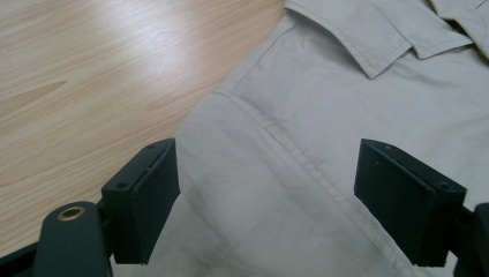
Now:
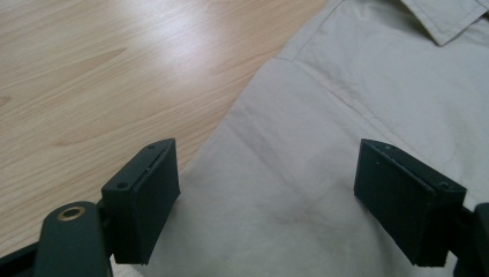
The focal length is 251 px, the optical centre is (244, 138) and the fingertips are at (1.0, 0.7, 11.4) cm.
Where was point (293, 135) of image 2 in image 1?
[221, 175]
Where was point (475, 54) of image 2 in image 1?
[400, 88]
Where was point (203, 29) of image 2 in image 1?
[146, 61]
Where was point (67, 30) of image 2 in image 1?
[4, 60]
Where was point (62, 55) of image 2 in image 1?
out of view
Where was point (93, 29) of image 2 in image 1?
[33, 59]
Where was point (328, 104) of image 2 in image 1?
[258, 141]
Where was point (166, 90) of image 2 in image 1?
[103, 127]
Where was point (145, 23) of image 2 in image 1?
[89, 54]
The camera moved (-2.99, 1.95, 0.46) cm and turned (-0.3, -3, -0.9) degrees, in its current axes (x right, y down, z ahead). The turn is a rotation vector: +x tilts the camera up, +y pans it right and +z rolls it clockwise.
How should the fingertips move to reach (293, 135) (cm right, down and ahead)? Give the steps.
Same point in image 1: (221, 175)
Lens distortion: small
With the camera's turn undone = (221, 175) rotated by (0.3, 3, 0.9) degrees = (234, 173)
Disparity in x = 234 - 293 = -59 px
Pixels from centre = 234 - 244 = -10 px
Depth = (focal length · move right - pixels from centre · move ahead) / disparity = (251 · (-2.99) - (-10) · 0.46) / (-59) = (-750.49 - (-4.6)) / (-59) = -745.89 / (-59) = 12.6 cm
Right of the camera = (x - centre x) · depth / focal length = (293 - 244) · 12.6 / 251 = 2.5 cm
Down from the camera = (y - centre y) · depth / focal length = (135 - 138) · 12.6 / 251 = -0.2 cm
From the fingertips = (right, down, depth) - fingertips = (2.5, -0.2, 12.6) - (1.0, 0.7, 11.4) = (1.5, -0.9, 1.2) cm
Between the fingers? maybe
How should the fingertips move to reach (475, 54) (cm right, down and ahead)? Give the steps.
Same point in image 1: (400, 88)
Lens distortion: small
With the camera's turn undone = (400, 88) rotated by (0.3, 3, 0.9) degrees = (420, 87)
Disparity in x = 420 - 475 = -55 px
Pixels from centre = 420 - 244 = 176 px
Depth = (focal length · move right - pixels from centre · move ahead) / disparity = (251 · (-2.99) - 176 · 0.46) / (-55) = (-750.49 - 80.96) / (-55) = -831.45 / (-55) = 15.1 cm
Right of the camera = (x - centre x) · depth / focal length = (475 - 244) · 15.1 / 251 = 13.9 cm
Down from the camera = (y - centre y) · depth / focal length = (54 - 138) · 15.1 / 251 = -5.1 cm
From the fingertips = (right, down, depth) - fingertips = (13.9, -5.1, 15.1) - (1.0, 0.7, 11.4) = (12.9, -5.8, 3.7) cm
Between the fingers? no
